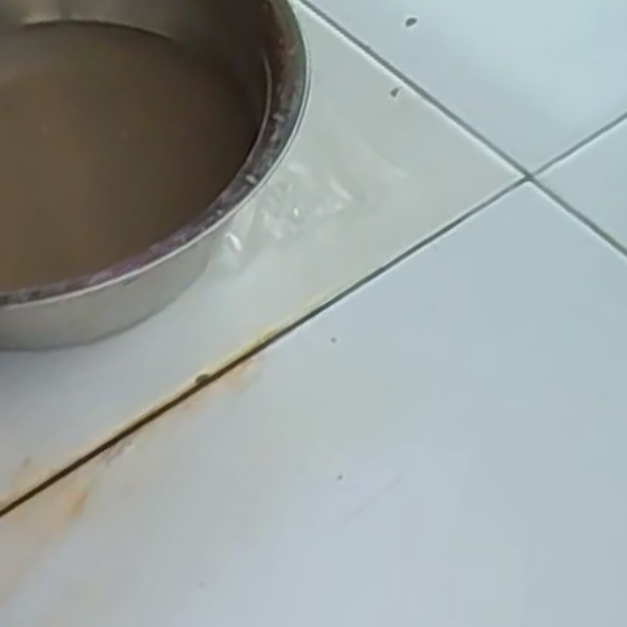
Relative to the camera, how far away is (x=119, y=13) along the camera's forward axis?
1.862 ft

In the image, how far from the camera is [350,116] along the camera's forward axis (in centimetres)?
57.3

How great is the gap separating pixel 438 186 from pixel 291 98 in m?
0.12

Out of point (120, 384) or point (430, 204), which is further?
point (430, 204)

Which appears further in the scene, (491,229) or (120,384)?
(491,229)

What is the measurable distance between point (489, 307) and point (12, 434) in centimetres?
23.6

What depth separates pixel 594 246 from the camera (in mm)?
521

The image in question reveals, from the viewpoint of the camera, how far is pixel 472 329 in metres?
0.50

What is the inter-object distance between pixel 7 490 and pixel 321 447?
0.14 metres

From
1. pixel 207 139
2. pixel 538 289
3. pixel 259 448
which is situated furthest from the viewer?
pixel 207 139

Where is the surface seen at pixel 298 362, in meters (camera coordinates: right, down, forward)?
(-0.007, 0.024, 0.488)

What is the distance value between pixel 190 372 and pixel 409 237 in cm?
13.7

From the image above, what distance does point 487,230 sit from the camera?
53.9 centimetres

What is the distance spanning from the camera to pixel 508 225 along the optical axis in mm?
539

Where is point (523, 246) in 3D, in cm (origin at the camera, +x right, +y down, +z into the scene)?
(10.7, -3.4, 52.8)

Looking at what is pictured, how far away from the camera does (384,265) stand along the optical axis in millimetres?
520

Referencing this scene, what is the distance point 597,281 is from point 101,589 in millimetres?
278

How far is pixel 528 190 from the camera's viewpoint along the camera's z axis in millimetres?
557

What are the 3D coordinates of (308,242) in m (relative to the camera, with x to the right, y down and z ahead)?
(-0.003, -0.036, 0.521)

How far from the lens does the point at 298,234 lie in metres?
0.52

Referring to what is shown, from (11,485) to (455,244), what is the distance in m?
0.25

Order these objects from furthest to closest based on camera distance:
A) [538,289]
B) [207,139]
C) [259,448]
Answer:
[207,139], [538,289], [259,448]
